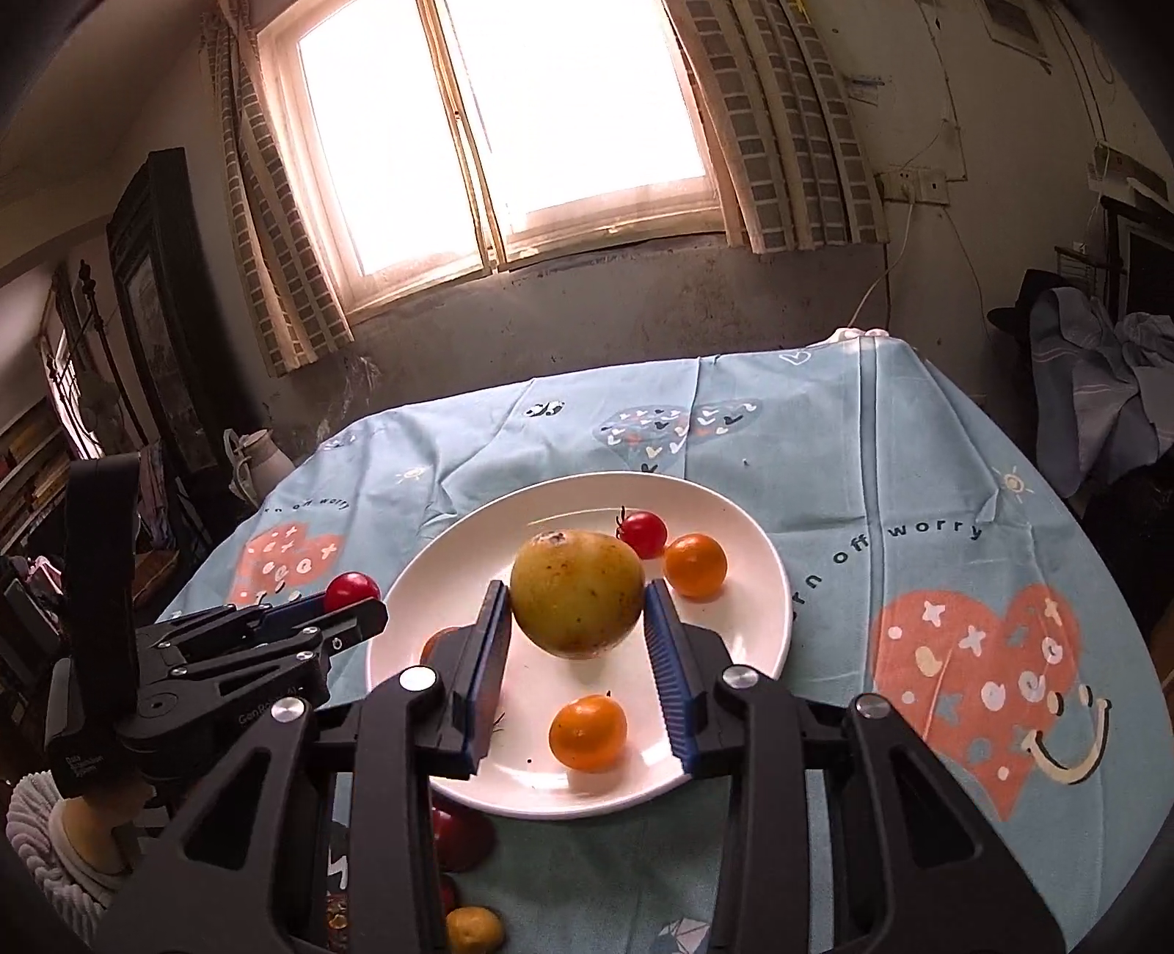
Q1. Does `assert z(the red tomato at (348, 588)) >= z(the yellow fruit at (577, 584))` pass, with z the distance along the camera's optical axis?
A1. yes

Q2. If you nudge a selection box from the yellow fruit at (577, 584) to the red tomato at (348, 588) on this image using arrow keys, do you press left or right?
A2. left

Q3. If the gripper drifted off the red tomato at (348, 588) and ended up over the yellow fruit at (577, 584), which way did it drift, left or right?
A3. right

